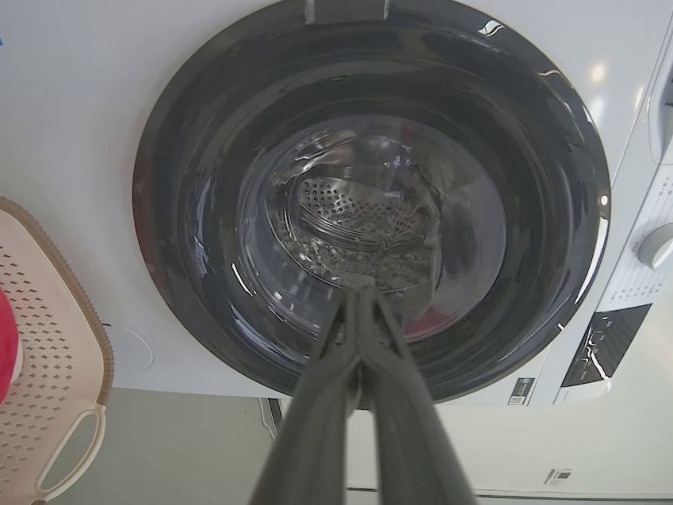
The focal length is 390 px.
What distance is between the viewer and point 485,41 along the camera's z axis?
0.285 m

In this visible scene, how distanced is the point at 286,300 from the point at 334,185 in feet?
0.516

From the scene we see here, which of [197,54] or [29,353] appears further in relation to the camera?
[29,353]

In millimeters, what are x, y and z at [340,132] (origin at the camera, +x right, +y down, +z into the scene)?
(3, -113, 362)

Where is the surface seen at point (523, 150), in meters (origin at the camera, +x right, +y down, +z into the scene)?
(0.168, -0.092, 0.334)

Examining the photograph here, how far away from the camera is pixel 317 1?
0.937 feet

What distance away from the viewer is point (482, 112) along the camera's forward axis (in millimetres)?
321

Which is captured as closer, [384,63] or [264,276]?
[384,63]

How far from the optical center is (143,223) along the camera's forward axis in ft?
1.269

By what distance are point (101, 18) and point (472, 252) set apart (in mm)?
400

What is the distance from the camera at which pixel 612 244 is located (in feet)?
1.307

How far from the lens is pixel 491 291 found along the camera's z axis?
429mm

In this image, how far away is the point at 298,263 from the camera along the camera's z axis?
0.465m

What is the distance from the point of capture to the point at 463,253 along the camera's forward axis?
42.1 centimetres

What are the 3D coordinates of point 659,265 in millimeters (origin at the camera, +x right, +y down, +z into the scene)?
(363, 16, 403)

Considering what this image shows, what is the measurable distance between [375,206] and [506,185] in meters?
0.135

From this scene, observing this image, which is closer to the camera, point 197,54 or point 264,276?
point 197,54

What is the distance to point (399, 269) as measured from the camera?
0.459m

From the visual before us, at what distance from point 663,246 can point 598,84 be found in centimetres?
20.4

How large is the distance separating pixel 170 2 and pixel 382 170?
227 mm

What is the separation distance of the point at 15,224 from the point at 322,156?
10.90 inches
